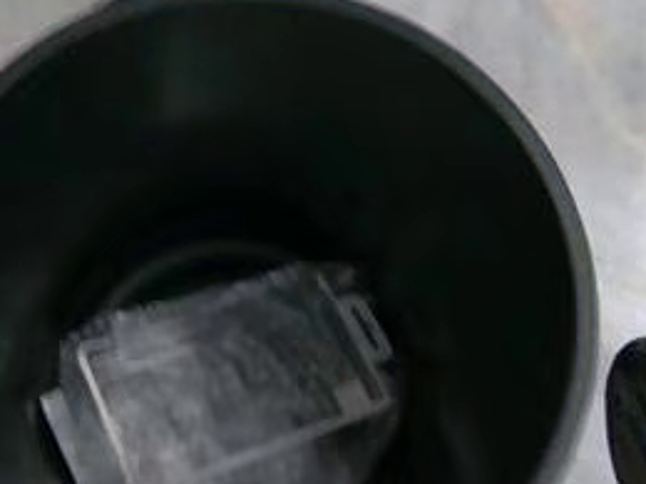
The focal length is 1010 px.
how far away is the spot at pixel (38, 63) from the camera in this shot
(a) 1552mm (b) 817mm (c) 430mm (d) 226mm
(c) 430mm

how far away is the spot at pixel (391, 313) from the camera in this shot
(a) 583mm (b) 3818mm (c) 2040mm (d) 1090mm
(a) 583mm

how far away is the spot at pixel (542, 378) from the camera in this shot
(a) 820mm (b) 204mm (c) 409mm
(c) 409mm

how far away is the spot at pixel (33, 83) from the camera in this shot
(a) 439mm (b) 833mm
(a) 439mm

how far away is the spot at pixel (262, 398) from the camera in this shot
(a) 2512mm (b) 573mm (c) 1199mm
(b) 573mm

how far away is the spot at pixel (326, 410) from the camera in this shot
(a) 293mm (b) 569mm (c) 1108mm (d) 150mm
(b) 569mm

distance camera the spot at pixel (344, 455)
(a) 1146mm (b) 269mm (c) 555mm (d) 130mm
(c) 555mm

